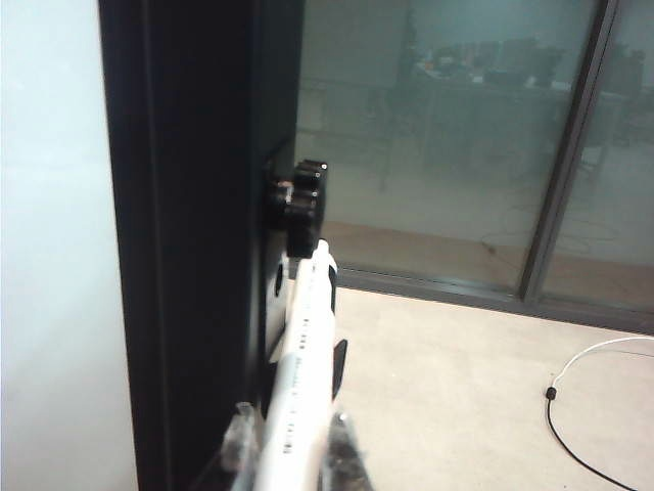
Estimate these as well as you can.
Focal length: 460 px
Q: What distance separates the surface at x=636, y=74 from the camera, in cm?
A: around 149.3 cm
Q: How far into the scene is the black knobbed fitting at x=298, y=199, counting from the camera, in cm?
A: around 10.1 cm
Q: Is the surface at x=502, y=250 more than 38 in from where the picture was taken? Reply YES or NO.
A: YES
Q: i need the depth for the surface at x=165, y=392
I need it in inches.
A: around 4.5 in
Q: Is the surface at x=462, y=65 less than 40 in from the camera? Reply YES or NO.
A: NO
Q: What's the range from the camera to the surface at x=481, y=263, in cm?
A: around 185.0 cm
